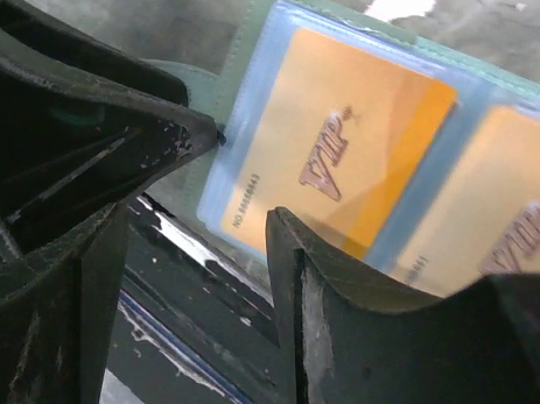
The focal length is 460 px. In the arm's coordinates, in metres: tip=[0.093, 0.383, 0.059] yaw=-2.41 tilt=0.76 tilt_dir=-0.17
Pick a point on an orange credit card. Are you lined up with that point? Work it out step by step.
Orange credit card: at (351, 120)
Going straight down, the gripper lands at: (251, 178)
Error right in the image ≈ 0.036 m
Error up in the image ≈ 0.027 m
Image right, in the arm's axes = (cos(yaw), sin(yaw)) = (cos(-2.41), sin(-2.41)) = (-0.744, -0.668)
Image up, in the arm's axes = (-sin(yaw), cos(yaw)) = (0.668, -0.744)
Move = error right · image right + error up · image up = 0.036 · (-0.744, -0.668) + 0.027 · (0.668, -0.744) = (-0.009, -0.044) m
Goal = tip + move = (0.093, 0.383) + (-0.009, -0.044) = (0.084, 0.339) m
Distance to move = √((-0.009)² + (-0.044)²) = 0.045 m
Lined up (within 0.02 m)? 0.045 ≥ 0.02, so no
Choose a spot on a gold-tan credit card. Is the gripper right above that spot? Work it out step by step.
Gold-tan credit card: at (502, 214)
Going straight down, the gripper lands at: (251, 178)
Error right in the image ≈ 0.084 m
Error up in the image ≈ 0.002 m
Image right, in the arm's axes = (cos(yaw), sin(yaw)) = (cos(-2.41), sin(-2.41)) = (-0.744, -0.668)
Image up, in the arm's axes = (-sin(yaw), cos(yaw)) = (0.668, -0.744)
Move = error right · image right + error up · image up = 0.084 · (-0.744, -0.668) + 0.002 · (0.668, -0.744) = (-0.061, -0.058) m
Goal = tip + move = (0.093, 0.383) + (-0.061, -0.058) = (0.032, 0.325) m
Distance to move = √((-0.061)² + (-0.058)²) = 0.084 m
Lined up (within 0.02 m)? 0.084 ≥ 0.02, so no
